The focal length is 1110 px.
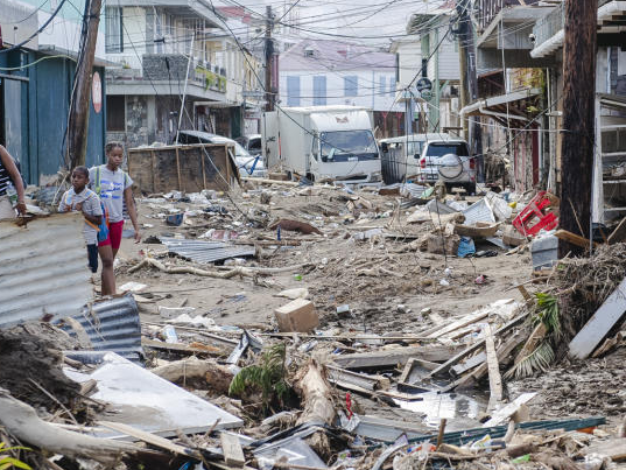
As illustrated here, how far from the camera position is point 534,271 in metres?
11.6

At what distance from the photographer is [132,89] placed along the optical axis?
44762 millimetres

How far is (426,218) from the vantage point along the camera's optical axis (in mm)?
22508

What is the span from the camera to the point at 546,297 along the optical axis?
415 inches

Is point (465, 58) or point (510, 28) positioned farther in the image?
point (465, 58)

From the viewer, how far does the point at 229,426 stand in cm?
724

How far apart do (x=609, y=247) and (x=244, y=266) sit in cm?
822

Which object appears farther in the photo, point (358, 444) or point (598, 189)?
point (598, 189)

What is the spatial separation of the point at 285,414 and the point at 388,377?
2.80 metres

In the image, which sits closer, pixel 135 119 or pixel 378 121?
pixel 135 119

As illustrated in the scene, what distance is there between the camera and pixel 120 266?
17.1 meters

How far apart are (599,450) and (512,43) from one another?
665 inches

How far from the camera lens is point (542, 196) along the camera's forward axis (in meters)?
21.9

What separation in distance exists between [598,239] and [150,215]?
13.1 meters

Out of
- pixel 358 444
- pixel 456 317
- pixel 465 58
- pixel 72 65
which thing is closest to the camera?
pixel 358 444

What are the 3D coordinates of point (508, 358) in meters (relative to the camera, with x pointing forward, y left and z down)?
(10.76, -1.92, 1.21)

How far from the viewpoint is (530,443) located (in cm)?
713

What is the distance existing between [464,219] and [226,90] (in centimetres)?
3757

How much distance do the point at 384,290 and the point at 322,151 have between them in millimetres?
24603

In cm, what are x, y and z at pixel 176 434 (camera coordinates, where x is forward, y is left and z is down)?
(678, 83, 122)

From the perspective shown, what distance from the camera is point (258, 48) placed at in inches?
2616

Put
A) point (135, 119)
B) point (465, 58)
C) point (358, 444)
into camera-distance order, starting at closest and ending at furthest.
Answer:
point (358, 444)
point (465, 58)
point (135, 119)

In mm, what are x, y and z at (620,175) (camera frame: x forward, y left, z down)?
(14537, -4074, -789)
